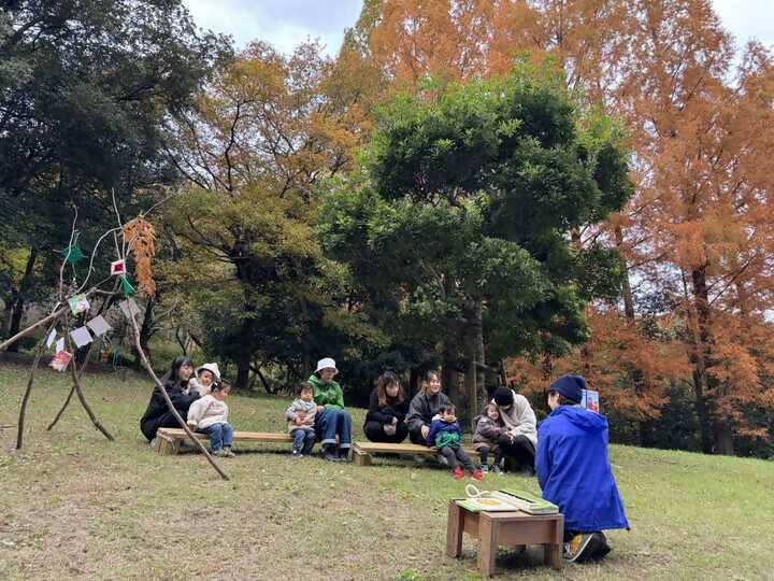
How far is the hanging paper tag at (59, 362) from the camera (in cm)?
659.0
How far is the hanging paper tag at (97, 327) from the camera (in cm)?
637.5
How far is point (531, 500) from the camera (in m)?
3.697
